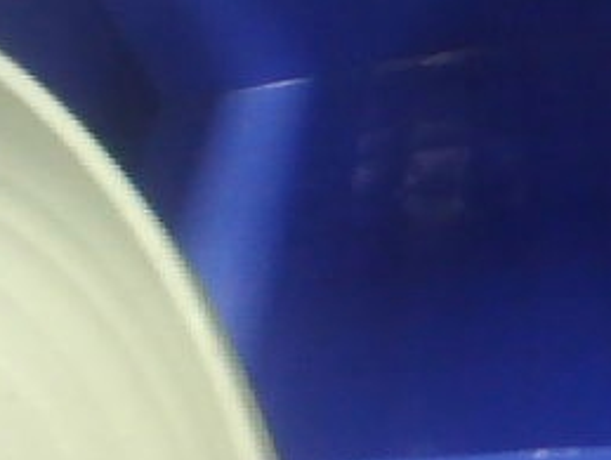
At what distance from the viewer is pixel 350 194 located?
616 mm

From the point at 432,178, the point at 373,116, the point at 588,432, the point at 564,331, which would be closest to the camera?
the point at 588,432

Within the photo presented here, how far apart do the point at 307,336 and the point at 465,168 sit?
132 mm

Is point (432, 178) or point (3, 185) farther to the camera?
point (432, 178)

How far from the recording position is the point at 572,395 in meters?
0.473

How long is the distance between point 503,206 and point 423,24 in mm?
152

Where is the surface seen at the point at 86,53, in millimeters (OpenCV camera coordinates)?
(-125, -101, 677)

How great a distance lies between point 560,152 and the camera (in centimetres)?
59.5

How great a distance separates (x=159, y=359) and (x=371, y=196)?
0.474 meters

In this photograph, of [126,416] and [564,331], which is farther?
[564,331]

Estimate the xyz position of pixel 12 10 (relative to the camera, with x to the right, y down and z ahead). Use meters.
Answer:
(-0.150, -0.113, 0.612)

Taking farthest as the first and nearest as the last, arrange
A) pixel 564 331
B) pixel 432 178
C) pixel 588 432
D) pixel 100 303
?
pixel 432 178
pixel 564 331
pixel 588 432
pixel 100 303

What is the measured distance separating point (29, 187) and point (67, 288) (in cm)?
1.4

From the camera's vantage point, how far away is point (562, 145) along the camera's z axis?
597mm

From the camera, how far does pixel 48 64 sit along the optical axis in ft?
2.087

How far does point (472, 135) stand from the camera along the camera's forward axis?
0.625 m

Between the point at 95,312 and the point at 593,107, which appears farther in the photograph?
the point at 593,107

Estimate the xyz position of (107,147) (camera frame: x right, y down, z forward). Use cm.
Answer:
(-11.4, -4.7, 67.7)

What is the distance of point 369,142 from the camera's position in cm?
64.5

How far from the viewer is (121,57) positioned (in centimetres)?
70.7

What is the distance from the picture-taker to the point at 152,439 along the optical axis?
143mm

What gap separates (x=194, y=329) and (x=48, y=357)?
0.046 meters

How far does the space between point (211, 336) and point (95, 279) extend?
0.035 m
